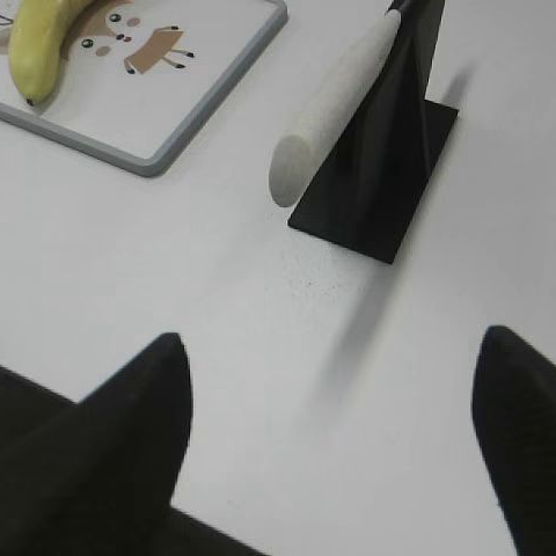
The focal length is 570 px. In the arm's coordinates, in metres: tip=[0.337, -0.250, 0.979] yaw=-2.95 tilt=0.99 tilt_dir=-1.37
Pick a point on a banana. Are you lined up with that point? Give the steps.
Banana: at (43, 22)
Where the gripper would land, going straight down: (336, 518)
Gap right in the picture ≈ -0.219 m
Gap up in the picture ≈ 0.350 m
Picture right, in the arm's axes = (cos(yaw), sin(yaw)) = (cos(-2.95), sin(-2.95)) = (-0.982, -0.190)
Picture up, in the arm's axes = (-sin(yaw), cos(yaw)) = (0.190, -0.982)
Move = gap right · picture right + gap up · picture up = -0.219 · (-0.982, -0.190) + 0.350 · (0.190, -0.982) = (0.282, -0.302) m
New position = tip + move = (0.337, -0.250) + (0.282, -0.302) = (0.619, -0.552) m
Distance to move = √(0.282² + (-0.302)²) = 0.413 m
Lined up (within 0.02 m)? 0.413 ≥ 0.02, so no
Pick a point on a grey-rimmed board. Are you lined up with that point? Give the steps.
Grey-rimmed board: at (125, 107)
Where the gripper would land, going straight down: (336, 518)
Gap right in the picture ≈ -0.156 m
Gap up in the picture ≈ 0.292 m
Picture right, in the arm's axes = (cos(yaw), sin(yaw)) = (cos(-2.95), sin(-2.95)) = (-0.982, -0.190)
Picture up, in the arm's axes = (-sin(yaw), cos(yaw)) = (0.190, -0.982)
Move = gap right · picture right + gap up · picture up = -0.156 · (-0.982, -0.190) + 0.292 · (0.190, -0.982) = (0.209, -0.257) m
New position = tip + move = (0.337, -0.250) + (0.209, -0.257) = (0.546, -0.507) m
Distance to move = √(0.209² + (-0.257)²) = 0.331 m
Lined up (within 0.02 m)? 0.331 ≥ 0.02, so no
